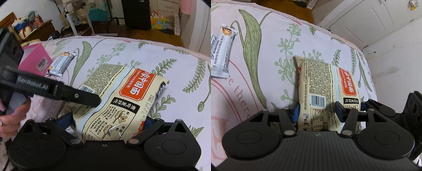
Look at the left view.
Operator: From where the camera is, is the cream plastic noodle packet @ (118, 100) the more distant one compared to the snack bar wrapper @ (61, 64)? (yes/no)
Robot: No
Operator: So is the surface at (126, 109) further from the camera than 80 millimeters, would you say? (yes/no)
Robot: Yes
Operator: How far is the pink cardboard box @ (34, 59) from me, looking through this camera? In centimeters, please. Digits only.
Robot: 26.4
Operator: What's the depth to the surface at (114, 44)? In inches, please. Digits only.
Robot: 12.1
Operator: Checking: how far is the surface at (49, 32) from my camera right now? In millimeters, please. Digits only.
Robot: 1042
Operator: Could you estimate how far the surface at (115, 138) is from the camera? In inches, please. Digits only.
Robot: 4.2
